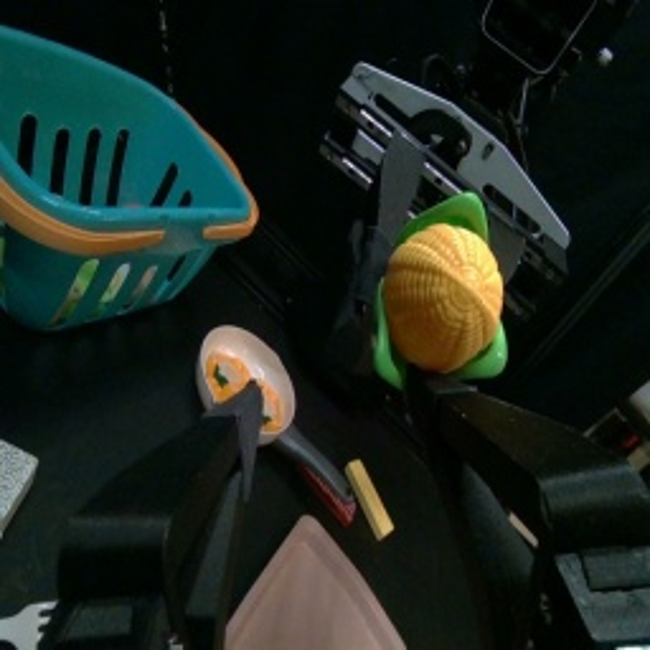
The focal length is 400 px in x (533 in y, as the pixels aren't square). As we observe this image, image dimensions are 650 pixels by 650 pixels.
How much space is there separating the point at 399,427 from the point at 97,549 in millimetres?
589

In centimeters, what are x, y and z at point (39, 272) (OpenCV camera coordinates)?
(-20.8, -3.0, 28.5)

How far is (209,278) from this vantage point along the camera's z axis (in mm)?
530

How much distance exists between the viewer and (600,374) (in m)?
0.699

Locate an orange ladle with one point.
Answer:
(242, 379)

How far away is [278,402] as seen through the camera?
46.2 cm

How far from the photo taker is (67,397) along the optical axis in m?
0.321

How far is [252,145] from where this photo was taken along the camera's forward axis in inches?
26.66

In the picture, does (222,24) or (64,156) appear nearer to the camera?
(64,156)

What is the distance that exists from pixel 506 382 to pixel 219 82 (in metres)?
0.648

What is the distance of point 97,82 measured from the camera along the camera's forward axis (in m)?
0.389

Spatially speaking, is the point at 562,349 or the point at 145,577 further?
the point at 562,349

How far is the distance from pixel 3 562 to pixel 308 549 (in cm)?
24.0

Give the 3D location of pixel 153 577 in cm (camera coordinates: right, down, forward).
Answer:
(-3.0, 3.2, 6.8)

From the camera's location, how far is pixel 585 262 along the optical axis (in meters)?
0.647

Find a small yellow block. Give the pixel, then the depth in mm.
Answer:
(369,501), 478 mm

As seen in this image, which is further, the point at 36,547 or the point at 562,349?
the point at 562,349

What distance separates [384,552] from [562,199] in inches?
19.23

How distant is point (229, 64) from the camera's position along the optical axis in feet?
2.095
